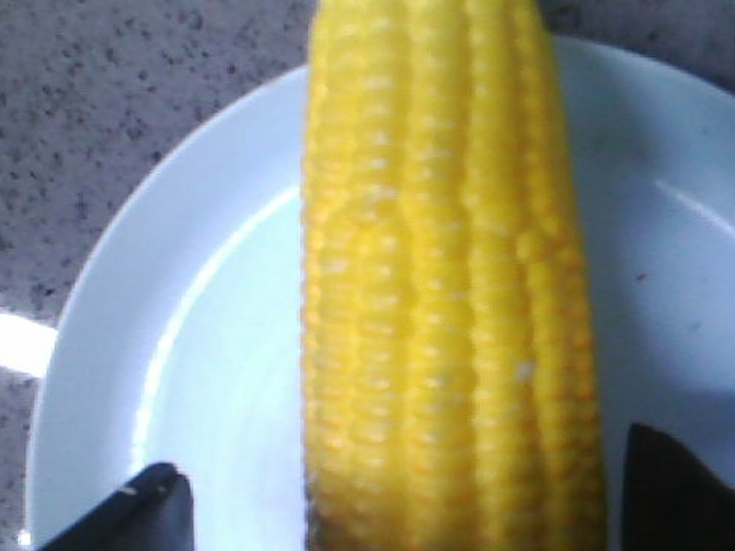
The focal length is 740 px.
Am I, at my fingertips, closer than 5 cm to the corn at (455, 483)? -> Yes
